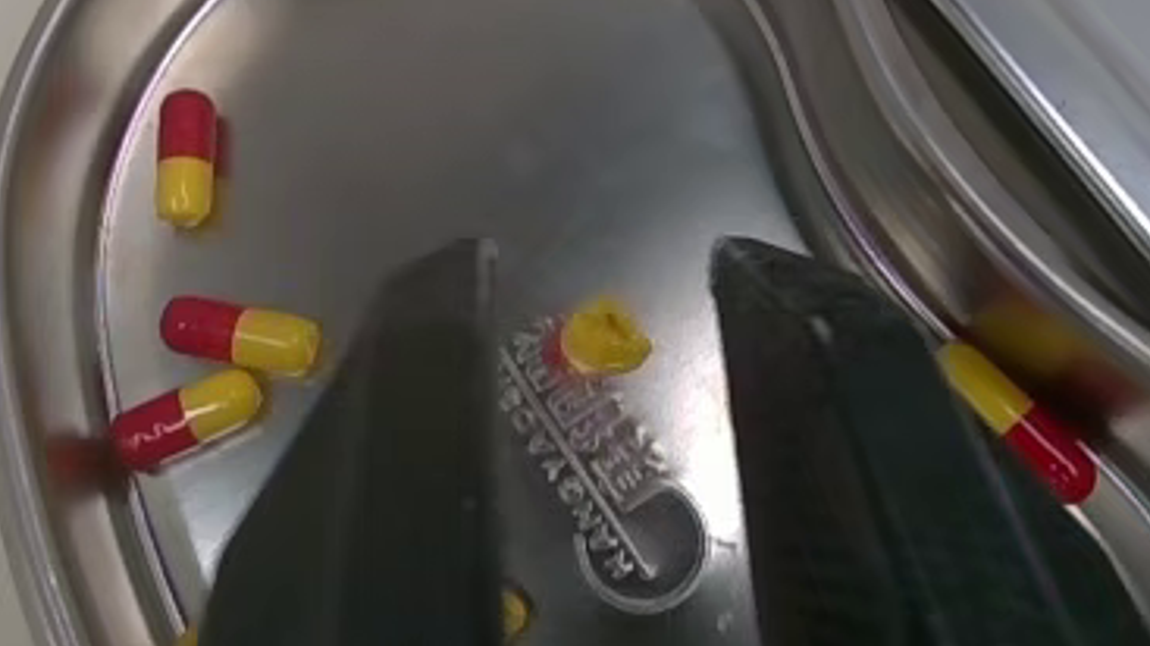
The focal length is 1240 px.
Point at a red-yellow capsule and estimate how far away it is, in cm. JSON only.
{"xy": [202, 412], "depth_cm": 15.0}
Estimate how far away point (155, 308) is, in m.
0.162
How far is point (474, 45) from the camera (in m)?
0.168
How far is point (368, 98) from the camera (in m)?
0.168
